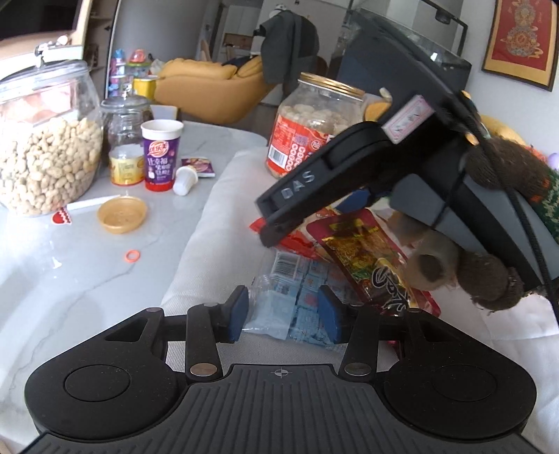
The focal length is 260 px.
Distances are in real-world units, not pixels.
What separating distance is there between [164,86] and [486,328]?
1.73 metres

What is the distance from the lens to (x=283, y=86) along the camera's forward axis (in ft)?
4.53

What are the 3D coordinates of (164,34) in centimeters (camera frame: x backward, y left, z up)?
(-265.1, 165.4, 278.2)

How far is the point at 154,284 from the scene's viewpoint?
0.30 m

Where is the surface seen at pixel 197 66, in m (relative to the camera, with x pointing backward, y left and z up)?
(-1.268, 0.493, 0.962)

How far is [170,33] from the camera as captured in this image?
2783 mm

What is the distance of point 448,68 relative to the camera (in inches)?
54.75

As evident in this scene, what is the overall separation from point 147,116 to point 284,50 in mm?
1022

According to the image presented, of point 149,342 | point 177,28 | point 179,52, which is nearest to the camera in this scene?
point 149,342

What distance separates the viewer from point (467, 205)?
0.10 metres

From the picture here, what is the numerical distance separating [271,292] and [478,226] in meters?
0.13

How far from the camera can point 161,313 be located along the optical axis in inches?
3.43

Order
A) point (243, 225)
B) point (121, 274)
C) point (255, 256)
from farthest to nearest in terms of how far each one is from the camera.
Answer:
1. point (121, 274)
2. point (243, 225)
3. point (255, 256)

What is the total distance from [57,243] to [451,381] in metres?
0.46

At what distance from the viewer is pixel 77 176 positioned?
1.111 feet

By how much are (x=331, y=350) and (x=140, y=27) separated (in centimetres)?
362.1

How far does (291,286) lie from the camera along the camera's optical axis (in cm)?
17.1

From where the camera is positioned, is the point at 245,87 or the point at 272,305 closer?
the point at 272,305

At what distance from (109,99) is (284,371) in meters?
0.65

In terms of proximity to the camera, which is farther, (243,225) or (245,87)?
(245,87)

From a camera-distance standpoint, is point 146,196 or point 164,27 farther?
point 164,27

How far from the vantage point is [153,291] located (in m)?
0.29

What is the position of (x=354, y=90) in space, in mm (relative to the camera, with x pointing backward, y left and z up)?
(-276, -89, 169)
